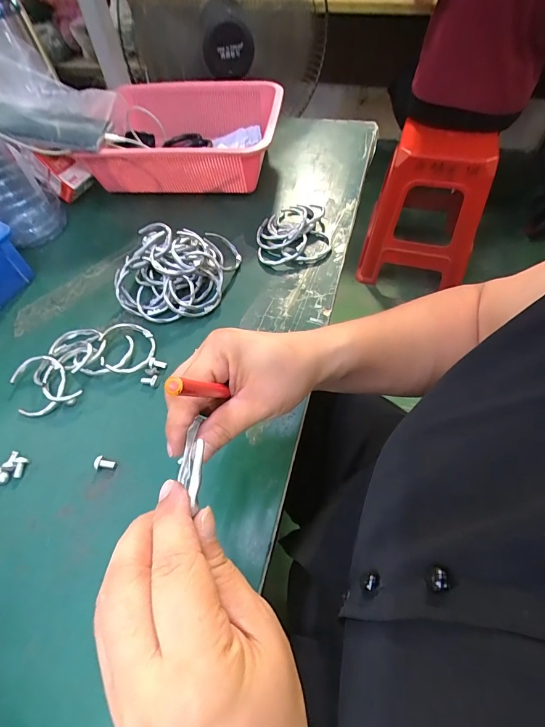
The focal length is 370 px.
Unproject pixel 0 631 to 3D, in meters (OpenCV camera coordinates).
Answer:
(-0.197, 0.194, 0.266)

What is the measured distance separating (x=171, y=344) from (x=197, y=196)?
0.903 ft

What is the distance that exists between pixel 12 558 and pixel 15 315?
0.284 meters

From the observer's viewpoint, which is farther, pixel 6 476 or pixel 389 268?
pixel 389 268

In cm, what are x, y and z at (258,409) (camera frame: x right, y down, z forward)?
(-0.9, 2.9, 22.9)

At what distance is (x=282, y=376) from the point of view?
9.02 inches

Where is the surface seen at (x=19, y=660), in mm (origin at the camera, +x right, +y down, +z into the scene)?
(-177, 208, 256)

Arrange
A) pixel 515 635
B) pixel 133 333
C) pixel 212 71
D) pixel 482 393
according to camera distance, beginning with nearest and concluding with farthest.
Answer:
pixel 515 635, pixel 482 393, pixel 133 333, pixel 212 71

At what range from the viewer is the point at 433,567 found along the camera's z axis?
0.516 feet

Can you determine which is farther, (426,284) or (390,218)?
(426,284)

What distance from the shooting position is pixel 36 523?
1.011ft

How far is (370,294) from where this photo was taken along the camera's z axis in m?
1.426

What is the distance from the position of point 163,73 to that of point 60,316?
1256 millimetres

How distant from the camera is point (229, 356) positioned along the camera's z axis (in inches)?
8.80

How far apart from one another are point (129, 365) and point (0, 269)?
0.214 metres

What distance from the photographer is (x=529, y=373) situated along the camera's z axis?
0.187 m

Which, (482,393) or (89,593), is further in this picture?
(89,593)

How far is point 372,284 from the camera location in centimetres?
147.5

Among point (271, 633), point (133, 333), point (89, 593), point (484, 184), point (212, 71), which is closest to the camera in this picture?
point (271, 633)

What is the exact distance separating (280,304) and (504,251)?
161.5 cm

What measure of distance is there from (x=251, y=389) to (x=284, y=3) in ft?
3.134

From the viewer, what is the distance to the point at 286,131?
631mm

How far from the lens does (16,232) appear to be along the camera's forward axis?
20.43 inches
